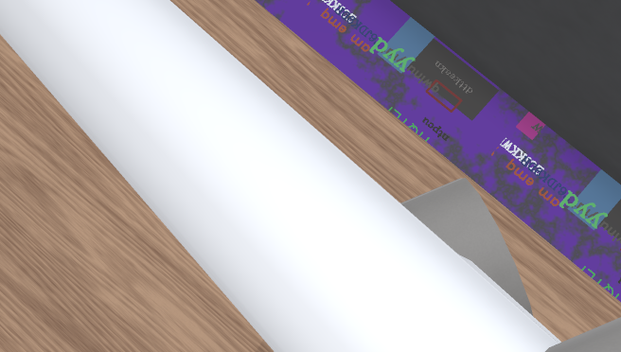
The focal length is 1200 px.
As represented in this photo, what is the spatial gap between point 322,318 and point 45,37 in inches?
6.86

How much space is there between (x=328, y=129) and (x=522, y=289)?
0.620ft

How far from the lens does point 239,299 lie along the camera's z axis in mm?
341

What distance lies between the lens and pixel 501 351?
0.284 meters

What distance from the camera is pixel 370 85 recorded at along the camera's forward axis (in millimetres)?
1595

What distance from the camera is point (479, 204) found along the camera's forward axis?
46.0 centimetres

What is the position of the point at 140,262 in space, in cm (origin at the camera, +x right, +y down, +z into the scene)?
(-8.6, 4.4, 60.3)

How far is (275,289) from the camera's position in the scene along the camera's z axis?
0.323 m

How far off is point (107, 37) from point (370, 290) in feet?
0.493

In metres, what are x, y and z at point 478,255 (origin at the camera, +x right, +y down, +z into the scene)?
(0.063, 0.030, 0.450)

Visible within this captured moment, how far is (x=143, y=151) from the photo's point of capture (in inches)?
14.71

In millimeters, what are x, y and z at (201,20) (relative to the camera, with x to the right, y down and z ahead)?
(-58, -82, 631)

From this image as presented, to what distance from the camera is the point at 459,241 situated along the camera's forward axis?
1.483ft

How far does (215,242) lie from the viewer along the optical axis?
345 millimetres

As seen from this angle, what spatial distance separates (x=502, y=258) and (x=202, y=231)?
5.67 inches

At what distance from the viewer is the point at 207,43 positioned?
400 mm
